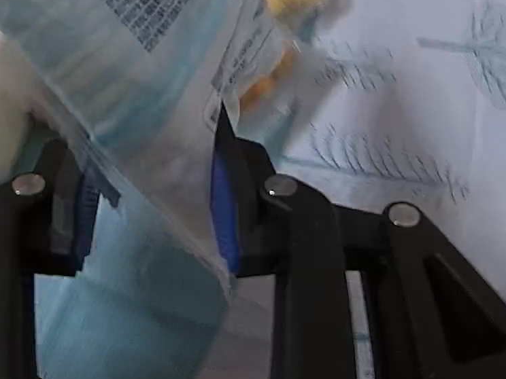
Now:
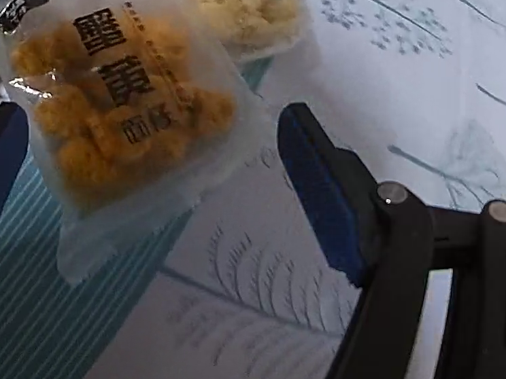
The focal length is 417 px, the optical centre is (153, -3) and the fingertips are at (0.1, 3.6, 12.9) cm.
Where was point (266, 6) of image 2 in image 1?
out of view
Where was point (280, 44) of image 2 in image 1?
[316, 3]
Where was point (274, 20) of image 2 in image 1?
out of view
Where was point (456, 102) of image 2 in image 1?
out of view
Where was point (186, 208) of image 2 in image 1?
[284, 120]
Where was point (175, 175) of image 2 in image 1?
[269, 100]
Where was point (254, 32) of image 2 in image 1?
[296, 3]
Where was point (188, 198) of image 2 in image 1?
[281, 112]
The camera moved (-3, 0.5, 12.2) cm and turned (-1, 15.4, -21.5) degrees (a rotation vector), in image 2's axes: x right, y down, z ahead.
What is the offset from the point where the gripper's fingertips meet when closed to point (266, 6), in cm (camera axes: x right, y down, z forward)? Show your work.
Same point in image 1: out of view, so can't triangulate
Depth by eye ~ 19.6 cm
Right of the camera ~ 5.5 cm
Down from the camera ~ 0.4 cm
Offset = (right, down, depth) - fingertips = (5.5, 0.4, 19.6) - (0.1, 3.6, 12.9) = (5.4, -3.2, 6.7) cm
Between the fingers? no
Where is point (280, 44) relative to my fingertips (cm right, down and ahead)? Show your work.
Same point in image 1: (316, 3)
Lens distortion: too large to triangulate
Depth by eye ~ 19.4 cm
Right of the camera ~ 6.1 cm
Down from the camera ~ 2.3 cm
Offset = (right, down, depth) - fingertips = (6.1, 2.3, 19.4) - (0.1, 3.6, 12.9) = (6.0, -1.3, 6.5) cm
Between the fingers? no
